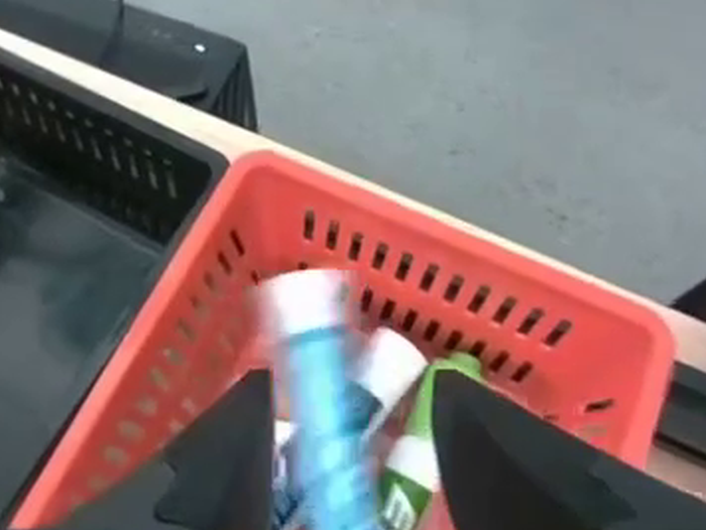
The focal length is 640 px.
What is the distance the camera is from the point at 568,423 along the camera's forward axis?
171 mm

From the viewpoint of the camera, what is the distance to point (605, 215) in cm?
121.2

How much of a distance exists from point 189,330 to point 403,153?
3.648ft

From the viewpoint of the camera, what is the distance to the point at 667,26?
1404 millimetres

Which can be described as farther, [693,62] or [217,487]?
[693,62]

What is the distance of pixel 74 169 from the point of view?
0.667ft

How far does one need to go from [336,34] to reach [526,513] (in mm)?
1379

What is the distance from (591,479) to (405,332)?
132 millimetres

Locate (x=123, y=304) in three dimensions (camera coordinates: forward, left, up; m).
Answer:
(0.202, 0.075, -0.013)

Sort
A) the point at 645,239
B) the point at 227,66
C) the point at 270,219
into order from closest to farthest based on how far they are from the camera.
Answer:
the point at 270,219, the point at 227,66, the point at 645,239

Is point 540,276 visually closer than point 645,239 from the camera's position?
Yes

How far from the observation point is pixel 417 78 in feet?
4.326

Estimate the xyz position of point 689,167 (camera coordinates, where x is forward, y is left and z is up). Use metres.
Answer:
(1.264, -0.624, 0.181)

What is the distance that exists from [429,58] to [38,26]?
2.728ft

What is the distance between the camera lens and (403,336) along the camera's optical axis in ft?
0.653

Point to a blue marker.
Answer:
(328, 425)

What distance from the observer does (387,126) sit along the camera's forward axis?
49.89 inches

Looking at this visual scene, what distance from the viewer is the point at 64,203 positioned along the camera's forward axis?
0.703 feet
